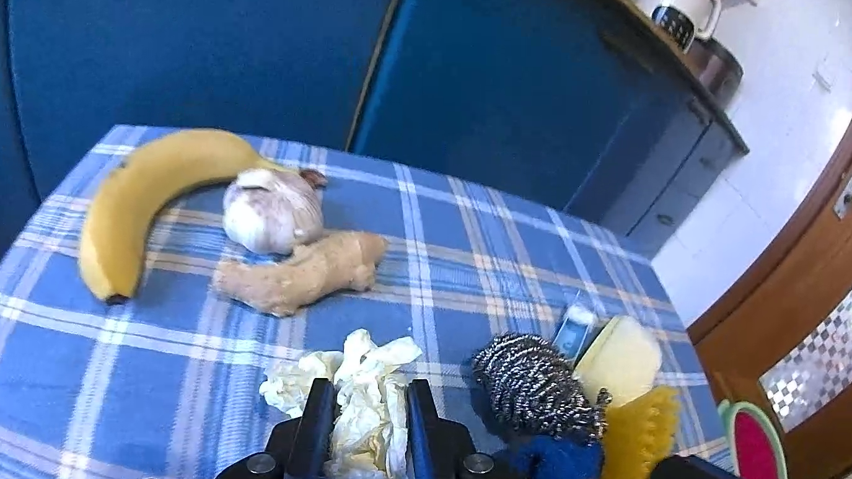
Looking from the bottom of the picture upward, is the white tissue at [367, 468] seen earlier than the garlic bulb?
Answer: Yes
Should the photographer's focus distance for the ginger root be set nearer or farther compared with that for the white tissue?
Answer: Farther
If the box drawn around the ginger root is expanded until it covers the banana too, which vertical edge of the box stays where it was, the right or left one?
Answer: Right
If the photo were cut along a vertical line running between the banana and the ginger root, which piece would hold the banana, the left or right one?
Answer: Left
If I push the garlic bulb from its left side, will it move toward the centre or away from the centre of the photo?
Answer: Toward the centre
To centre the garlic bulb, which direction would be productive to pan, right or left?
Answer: Left
